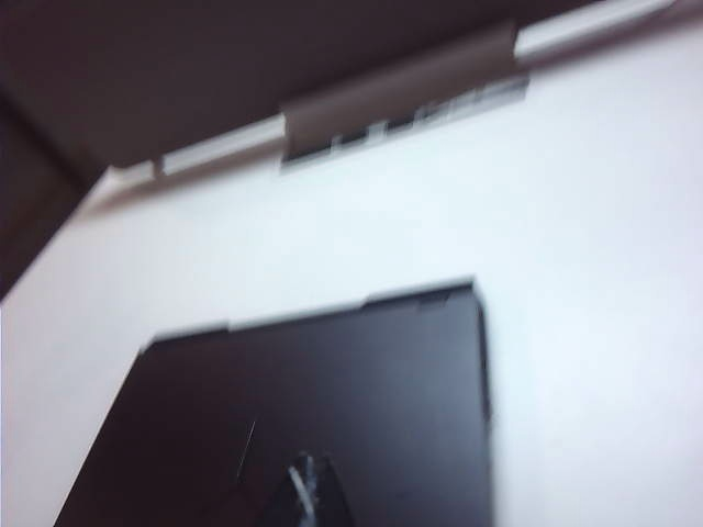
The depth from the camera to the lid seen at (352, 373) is 15.5 inches.
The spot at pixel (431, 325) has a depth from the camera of 15.4 inches.
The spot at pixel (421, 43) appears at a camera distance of 27.2 inches.
